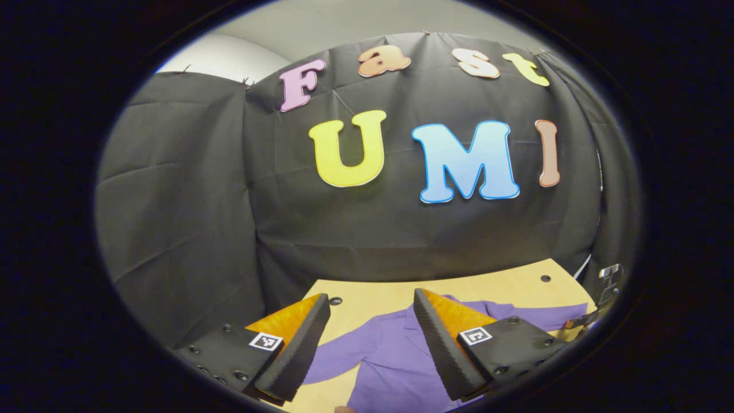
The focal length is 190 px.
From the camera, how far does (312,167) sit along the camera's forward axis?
0.84m

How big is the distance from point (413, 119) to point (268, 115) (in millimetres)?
866

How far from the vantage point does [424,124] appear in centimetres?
64.4

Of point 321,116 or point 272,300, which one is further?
point 272,300

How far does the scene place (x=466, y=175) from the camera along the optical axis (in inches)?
24.05

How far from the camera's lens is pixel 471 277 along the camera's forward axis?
66.1 centimetres

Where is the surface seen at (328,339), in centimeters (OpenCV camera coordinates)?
(-11.9, 46.7, 43.5)

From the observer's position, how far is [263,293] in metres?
0.98

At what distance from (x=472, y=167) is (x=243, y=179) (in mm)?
1244

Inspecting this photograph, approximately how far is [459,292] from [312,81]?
1415mm

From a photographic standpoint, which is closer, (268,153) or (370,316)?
(370,316)

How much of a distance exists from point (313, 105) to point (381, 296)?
3.618 ft

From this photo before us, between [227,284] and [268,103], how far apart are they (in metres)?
1.26

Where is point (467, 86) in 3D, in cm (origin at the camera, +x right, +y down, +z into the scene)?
(44.3, -61.4, 53.3)

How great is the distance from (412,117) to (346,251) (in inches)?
28.90

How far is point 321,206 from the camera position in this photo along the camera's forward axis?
0.84 m

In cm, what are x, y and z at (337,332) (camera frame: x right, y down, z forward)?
(-9.3, 45.6, 46.9)

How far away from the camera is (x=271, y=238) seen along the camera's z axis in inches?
38.79

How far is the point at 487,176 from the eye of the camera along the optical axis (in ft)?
1.89

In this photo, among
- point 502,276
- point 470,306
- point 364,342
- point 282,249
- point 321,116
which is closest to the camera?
point 364,342

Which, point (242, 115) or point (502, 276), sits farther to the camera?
point (242, 115)

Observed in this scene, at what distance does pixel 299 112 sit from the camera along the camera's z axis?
2.745ft

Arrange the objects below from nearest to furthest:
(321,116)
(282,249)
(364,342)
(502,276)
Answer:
1. (364,342)
2. (502,276)
3. (321,116)
4. (282,249)
